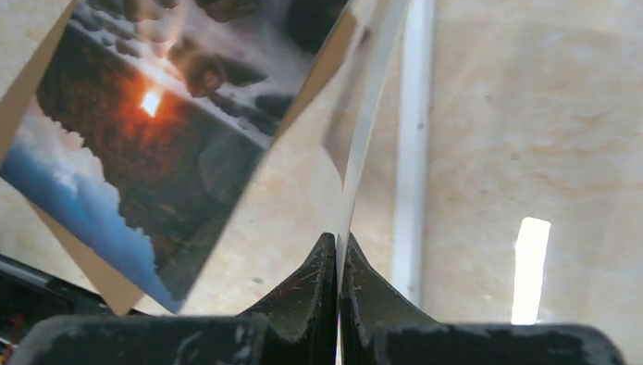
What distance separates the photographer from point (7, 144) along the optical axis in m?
0.507

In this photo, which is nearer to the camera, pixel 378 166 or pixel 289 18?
pixel 378 166

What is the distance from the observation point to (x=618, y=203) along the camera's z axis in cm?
31.1

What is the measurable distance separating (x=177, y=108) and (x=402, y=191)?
254 mm

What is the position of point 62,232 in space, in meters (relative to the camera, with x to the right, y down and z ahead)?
(-0.299, 0.058, 0.480)

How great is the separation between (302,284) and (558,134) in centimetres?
31.8

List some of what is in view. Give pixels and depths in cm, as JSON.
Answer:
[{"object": "board", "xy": [104, 283], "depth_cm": 46.0}]

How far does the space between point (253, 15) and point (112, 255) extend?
30.3 centimetres

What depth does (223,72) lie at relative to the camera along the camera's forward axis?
42.0cm

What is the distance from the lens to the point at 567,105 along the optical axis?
32.4cm

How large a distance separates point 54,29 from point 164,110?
7.30 inches

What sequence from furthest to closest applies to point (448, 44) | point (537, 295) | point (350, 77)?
point (350, 77) → point (448, 44) → point (537, 295)

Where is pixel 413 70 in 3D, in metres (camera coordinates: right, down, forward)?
(0.085, -0.103, 0.363)

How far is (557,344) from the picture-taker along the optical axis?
0.031m

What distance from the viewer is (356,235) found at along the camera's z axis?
37.8 centimetres

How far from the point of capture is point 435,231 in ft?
1.167

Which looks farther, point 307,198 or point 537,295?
point 307,198

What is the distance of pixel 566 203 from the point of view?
323 mm
